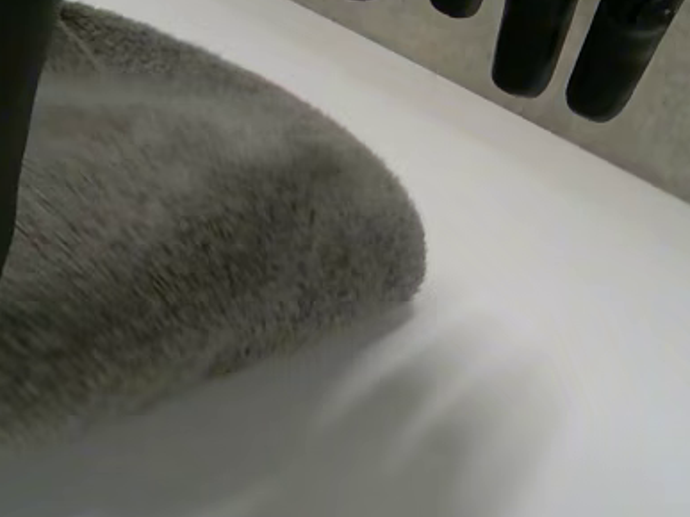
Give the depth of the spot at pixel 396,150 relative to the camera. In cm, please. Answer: 49.9 centimetres
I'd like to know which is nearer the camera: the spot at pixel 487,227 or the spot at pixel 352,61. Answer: the spot at pixel 487,227
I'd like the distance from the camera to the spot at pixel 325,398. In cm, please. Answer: 25.9 centimetres
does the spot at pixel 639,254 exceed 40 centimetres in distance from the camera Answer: yes
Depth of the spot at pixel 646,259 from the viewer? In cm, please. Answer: 48.0 centimetres
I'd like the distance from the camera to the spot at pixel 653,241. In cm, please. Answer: 51.3 centimetres
